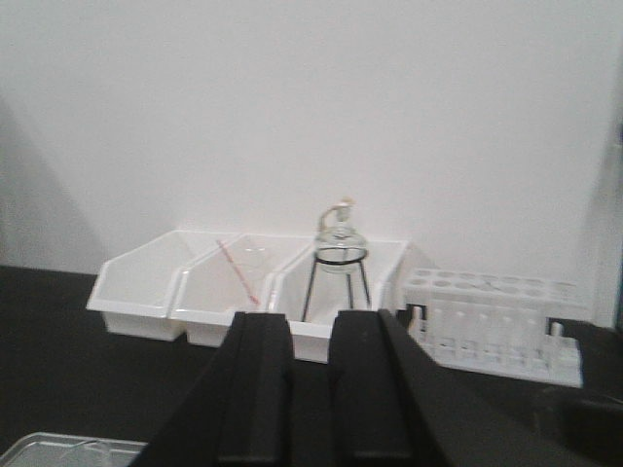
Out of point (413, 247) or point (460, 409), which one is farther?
point (413, 247)

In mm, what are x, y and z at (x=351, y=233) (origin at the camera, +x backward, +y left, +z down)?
(-708, -57, 22)

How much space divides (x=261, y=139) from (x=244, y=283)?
25.3 centimetres

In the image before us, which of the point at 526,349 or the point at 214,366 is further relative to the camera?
the point at 526,349

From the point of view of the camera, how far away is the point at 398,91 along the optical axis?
74.3cm

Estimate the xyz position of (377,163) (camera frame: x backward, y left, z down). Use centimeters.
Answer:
(-78.6, -10.5, -9.0)

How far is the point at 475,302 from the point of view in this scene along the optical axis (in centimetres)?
64.2

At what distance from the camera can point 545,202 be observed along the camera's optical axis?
0.71 meters

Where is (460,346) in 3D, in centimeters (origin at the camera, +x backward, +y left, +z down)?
(-65.9, -20.0, 17.3)

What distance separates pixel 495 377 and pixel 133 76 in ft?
2.60

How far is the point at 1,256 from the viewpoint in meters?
1.19

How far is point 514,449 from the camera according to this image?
6.5cm

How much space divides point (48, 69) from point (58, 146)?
155 millimetres

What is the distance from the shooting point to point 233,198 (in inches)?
35.58

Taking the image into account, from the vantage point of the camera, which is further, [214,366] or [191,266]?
[191,266]

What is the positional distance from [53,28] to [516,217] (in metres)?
0.92

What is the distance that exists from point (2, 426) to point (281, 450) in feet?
2.25

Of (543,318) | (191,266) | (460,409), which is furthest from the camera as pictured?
(191,266)

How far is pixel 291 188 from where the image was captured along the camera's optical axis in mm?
854

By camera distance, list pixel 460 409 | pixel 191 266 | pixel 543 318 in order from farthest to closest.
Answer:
1. pixel 191 266
2. pixel 543 318
3. pixel 460 409

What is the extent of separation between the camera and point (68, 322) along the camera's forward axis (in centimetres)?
86.1

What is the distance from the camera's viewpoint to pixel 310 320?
2.480 feet

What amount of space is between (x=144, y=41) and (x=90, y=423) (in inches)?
25.28
